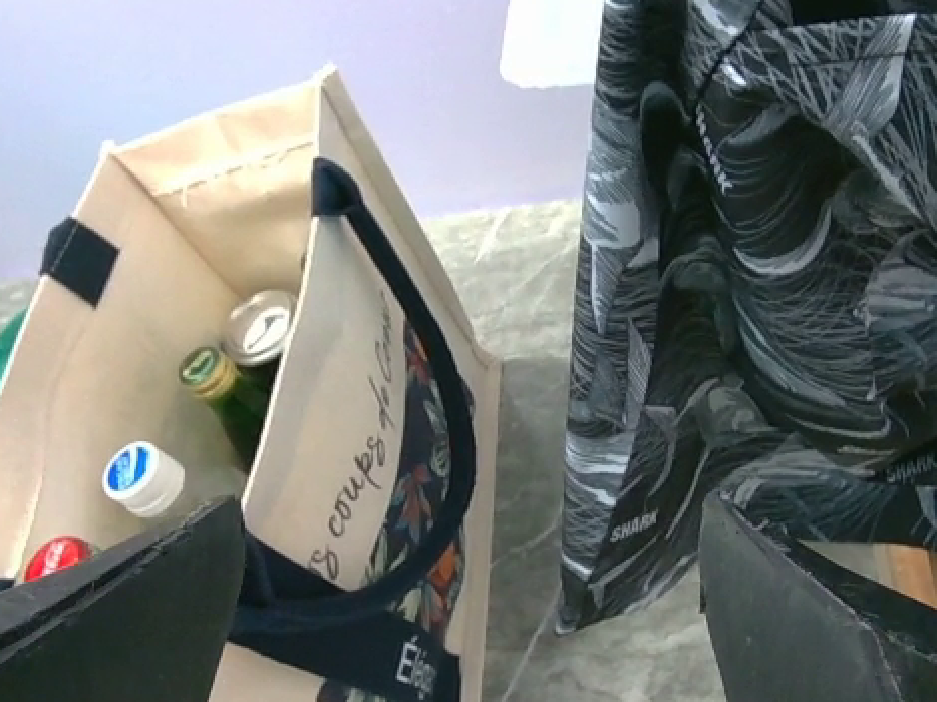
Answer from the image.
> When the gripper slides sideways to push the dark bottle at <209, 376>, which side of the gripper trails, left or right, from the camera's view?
Right.
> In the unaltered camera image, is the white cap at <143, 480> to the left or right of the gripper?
Left.
